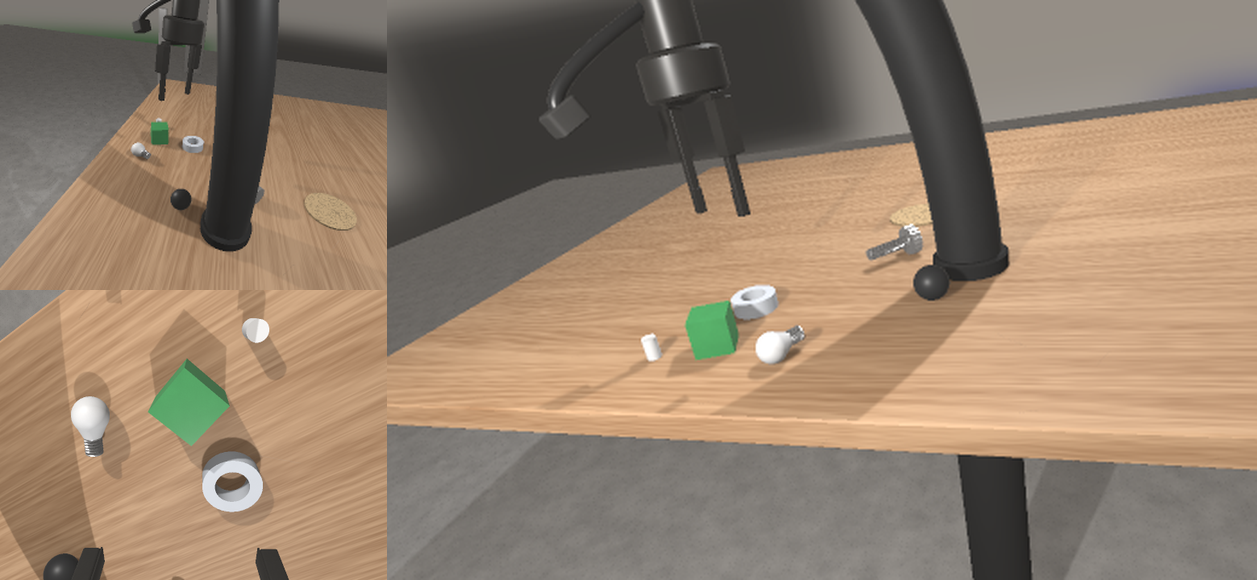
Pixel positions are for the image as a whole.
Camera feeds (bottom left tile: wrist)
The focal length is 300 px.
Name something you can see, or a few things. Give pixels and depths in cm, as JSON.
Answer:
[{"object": "bulb", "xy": [91, 423], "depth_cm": 24.1}, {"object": "ball", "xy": [60, 567], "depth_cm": 31.0}, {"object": "cap", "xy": [256, 329], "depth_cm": 21.8}, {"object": "block", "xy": [190, 402], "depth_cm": 22.1}]

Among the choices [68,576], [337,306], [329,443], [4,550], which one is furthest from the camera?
[4,550]

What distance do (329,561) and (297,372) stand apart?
0.214 metres

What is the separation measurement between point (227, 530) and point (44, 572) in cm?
20.3

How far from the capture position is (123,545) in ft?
1.092

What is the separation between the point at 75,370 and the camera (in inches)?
10.08

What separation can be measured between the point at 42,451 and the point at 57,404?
5.4cm

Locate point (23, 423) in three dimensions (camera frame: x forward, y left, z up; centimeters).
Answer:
(27.7, 16.5, 1.1)

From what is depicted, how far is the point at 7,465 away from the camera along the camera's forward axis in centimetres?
29.5

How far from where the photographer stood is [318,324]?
0.785ft

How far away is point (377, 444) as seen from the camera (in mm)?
278

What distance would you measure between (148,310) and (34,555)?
30.7 centimetres

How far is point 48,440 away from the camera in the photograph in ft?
0.929

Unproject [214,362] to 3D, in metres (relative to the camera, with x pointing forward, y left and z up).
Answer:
(0.252, -0.018, 0.061)

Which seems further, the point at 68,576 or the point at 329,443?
the point at 68,576

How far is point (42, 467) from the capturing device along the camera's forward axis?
0.295 m

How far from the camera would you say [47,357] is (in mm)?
252

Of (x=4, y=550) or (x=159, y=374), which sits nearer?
(x=159, y=374)
